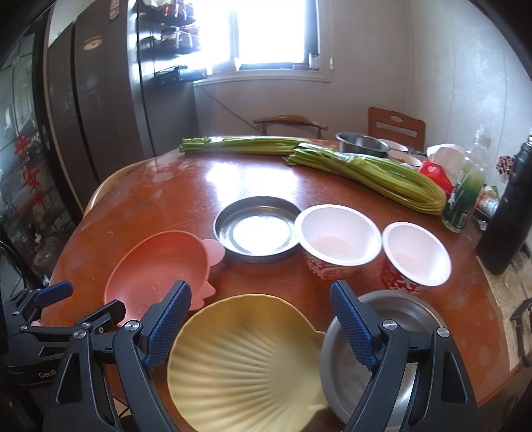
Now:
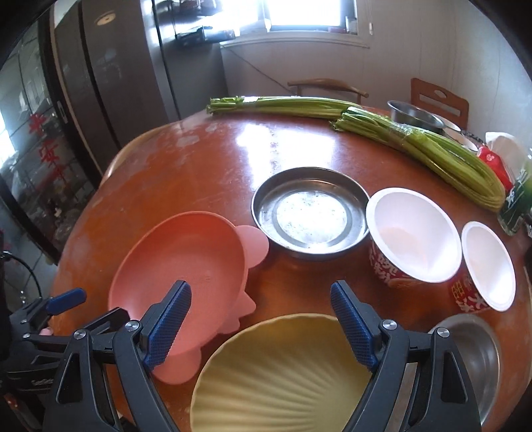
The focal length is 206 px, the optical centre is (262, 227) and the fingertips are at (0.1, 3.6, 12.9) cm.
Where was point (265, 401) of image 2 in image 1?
[227, 365]
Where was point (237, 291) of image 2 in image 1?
[201, 283]
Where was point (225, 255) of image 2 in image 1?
[193, 259]
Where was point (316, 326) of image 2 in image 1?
[259, 304]
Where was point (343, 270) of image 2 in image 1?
[283, 268]
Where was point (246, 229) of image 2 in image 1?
[209, 241]
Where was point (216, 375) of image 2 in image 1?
[187, 342]
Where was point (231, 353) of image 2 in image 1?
[198, 325]
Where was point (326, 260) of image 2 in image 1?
[269, 261]
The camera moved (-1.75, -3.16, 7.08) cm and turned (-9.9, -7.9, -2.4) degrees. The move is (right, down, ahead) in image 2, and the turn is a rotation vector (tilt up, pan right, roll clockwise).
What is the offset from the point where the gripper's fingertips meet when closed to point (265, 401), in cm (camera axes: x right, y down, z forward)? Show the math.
Same point in image 1: (227, 365)
Lens distortion: too large to triangulate
Estimated depth ≈ 11.4 cm
Right of the camera ≈ 0.3 cm
Down from the camera ≈ 13.3 cm
Offset = (right, down, depth) - fingertips = (0.3, 13.3, 11.4) - (0.1, 3.6, 12.9) = (0.2, 9.7, -1.5) cm
If I closed now, would that point be between the fingertips? no
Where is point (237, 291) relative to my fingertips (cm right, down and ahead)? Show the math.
Same point in image 1: (201, 283)
Lens distortion: small
Corrected for the turn = (201, 283) rotated by (9.9, 7.9, 2.4) degrees = (231, 243)
Parallax in y = 243 - 291 = -48 px
Pixels from centre = 243 - 227 = 16 px
Depth = (focal length × move down - pixels from centre × move ahead) / parallax = (206 × (-3.16) - 16 × 7.08) / (-48) = (-650.96 - 113.28) / (-48) = -764.24 / (-48) = 15.9 cm
Right of the camera ≈ -2.0 cm
Down from the camera ≈ 5.2 cm
Offset = (right, down, depth) - fingertips = (-2.0, 5.2, 15.9) - (0.1, 3.6, 12.9) = (-2.1, 1.6, 3.0) cm
If I closed now, would that point be between the fingertips? no
